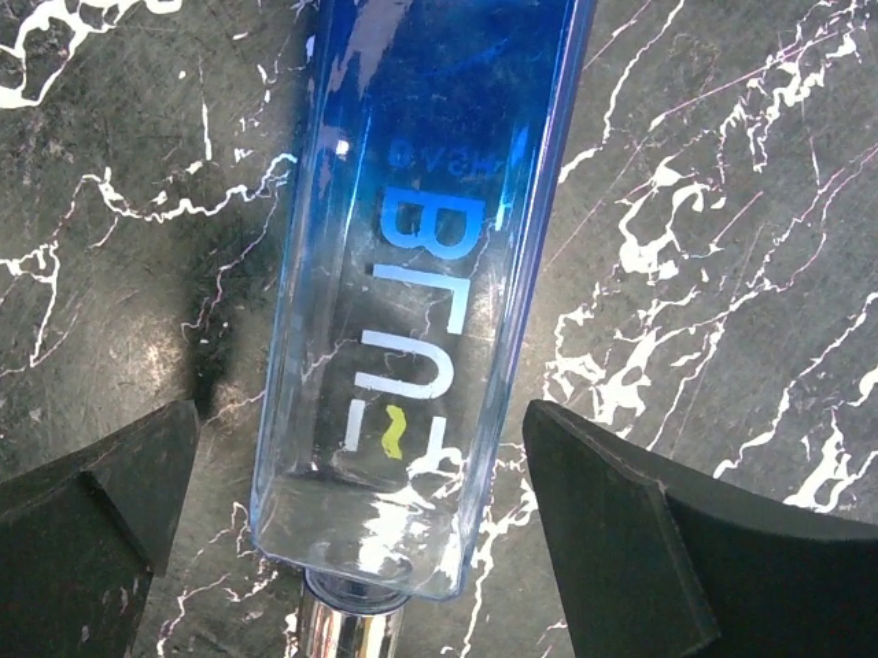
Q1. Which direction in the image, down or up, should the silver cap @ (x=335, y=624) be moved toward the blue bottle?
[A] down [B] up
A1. B

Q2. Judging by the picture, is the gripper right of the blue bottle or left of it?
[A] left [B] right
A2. A

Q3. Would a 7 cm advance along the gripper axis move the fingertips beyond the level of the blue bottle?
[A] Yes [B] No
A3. A

